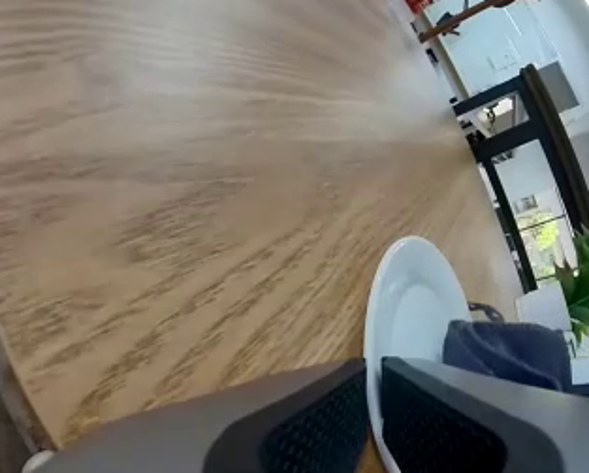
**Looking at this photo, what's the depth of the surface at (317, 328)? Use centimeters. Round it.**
11 centimeters

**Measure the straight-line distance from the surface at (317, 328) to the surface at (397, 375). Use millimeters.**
36 millimeters

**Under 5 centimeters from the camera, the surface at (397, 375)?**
No

